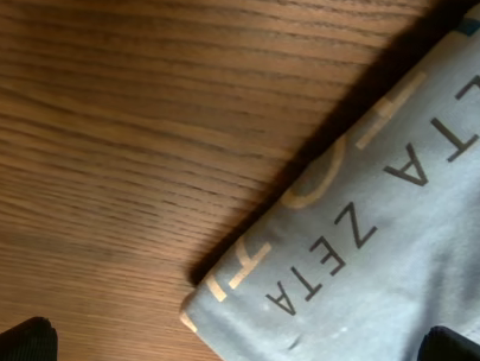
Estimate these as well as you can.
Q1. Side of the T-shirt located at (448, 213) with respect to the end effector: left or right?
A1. Right

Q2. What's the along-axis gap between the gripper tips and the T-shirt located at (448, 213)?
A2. 5.0 centimeters

